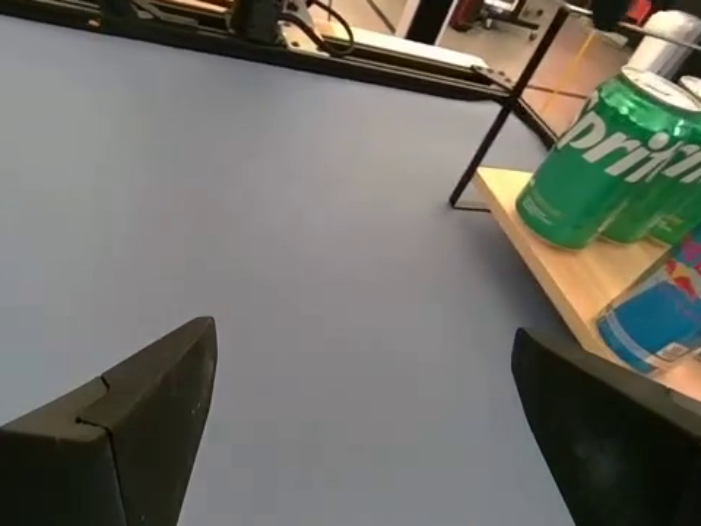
Along the viewing direction, how far away is the spot at x=457, y=254? Answer in a sentence.
The camera sees the spot at x=457, y=254 at a depth of 40.2 centimeters.
Please give distance of the spot at x=457, y=254 from the spot at x=85, y=459. Answer in a sentence.
A string stretched from the spot at x=457, y=254 to the spot at x=85, y=459 would measure 37.0 centimeters.
Say whether the spot at x=59, y=63 sits closer to the lens than the spot at x=215, y=257 does.
No
